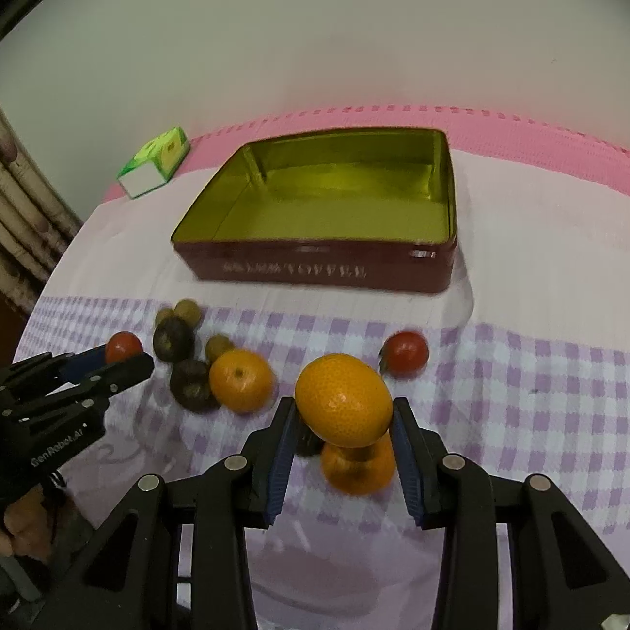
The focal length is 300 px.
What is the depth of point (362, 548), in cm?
14.0
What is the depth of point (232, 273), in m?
0.241
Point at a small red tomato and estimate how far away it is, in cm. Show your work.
Pixel: (405, 351)
Opposite edges: (380, 354), (429, 354)
Apparent size = 429 - 380 = 49 px
Actual size ~ 2.9 cm
Distance from the camera = focal length * actual size / apparent size = 300 * 2.9 / 49 = 17.8 cm
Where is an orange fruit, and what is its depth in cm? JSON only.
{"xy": [241, 377], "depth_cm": 17.2}
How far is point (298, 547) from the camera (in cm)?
14.5
